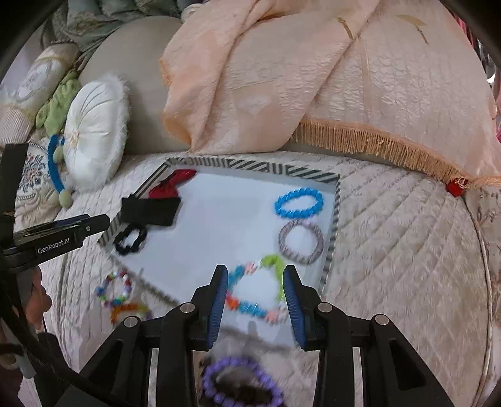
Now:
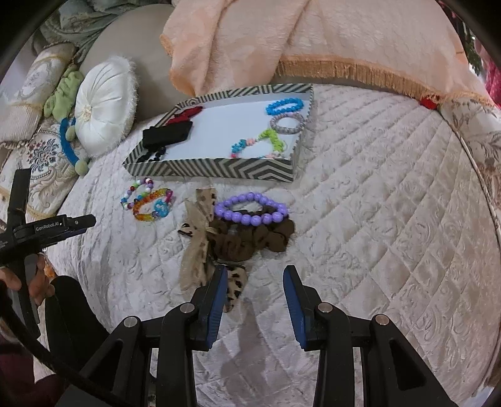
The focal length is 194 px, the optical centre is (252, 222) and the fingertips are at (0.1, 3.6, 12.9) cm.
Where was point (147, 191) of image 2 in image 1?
[125, 296]
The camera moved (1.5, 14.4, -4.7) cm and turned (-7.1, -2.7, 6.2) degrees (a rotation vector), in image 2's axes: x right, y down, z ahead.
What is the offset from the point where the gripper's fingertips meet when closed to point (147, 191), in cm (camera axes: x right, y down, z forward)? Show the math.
In image 1: (125, 296)
Lens distortion: too large to triangulate
Depth ≈ 27.9 cm
Right of the camera ≈ -16.9 cm
Down from the camera ≈ -5.0 cm
From the fingertips = (right, down, depth) - fingertips = (-16.9, -5.0, 27.9) - (0.1, 3.6, 12.9) = (-17.0, -8.6, 15.0) cm
Between the fingers? no
